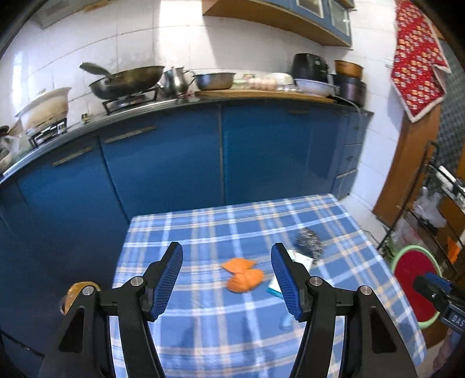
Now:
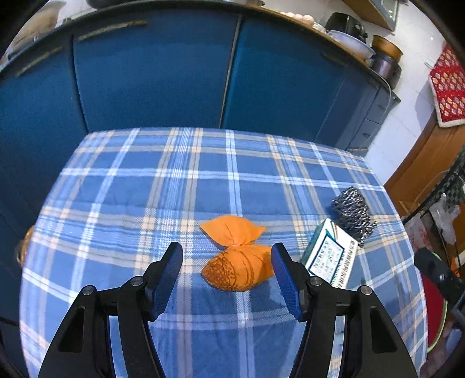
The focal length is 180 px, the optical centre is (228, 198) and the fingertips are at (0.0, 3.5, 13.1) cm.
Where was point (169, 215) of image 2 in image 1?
[205, 263]
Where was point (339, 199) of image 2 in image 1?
[297, 236]
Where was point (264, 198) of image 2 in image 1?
[255, 245]
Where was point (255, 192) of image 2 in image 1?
[249, 243]
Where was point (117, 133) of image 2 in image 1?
[157, 216]
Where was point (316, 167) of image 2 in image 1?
[288, 217]
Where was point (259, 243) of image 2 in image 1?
[254, 268]
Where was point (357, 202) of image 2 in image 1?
[308, 236]
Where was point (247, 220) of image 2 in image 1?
[246, 259]
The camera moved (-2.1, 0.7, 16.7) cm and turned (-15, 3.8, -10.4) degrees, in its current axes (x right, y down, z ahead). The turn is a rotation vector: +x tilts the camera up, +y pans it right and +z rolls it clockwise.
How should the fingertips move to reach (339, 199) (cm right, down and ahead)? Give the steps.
Same point in image 1: (297, 236)
Lens distortion: too large to triangulate
Depth ≈ 18.0 cm
Right of the camera ≈ 12.9 cm
Down from the camera ≈ 0.0 cm
From the fingertips = (right, down, depth) - fingertips = (12.9, 0.0, 18.0) - (0.0, 3.5, 13.1) = (12.9, -3.5, 4.9) cm
If I closed now, would that point be between the fingertips? no
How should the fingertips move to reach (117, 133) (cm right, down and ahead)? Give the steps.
Same point in image 1: (157, 216)
Lens distortion: too large to triangulate
Depth ≈ 23.8 cm
Right of the camera ≈ -18.0 cm
Down from the camera ≈ -10.7 cm
From the fingertips = (right, down, depth) - fingertips = (-18.0, -10.7, 23.8) - (0.0, 3.5, 13.1) = (-18.0, -14.2, 10.7) cm
If I closed now, would that point be between the fingertips? no
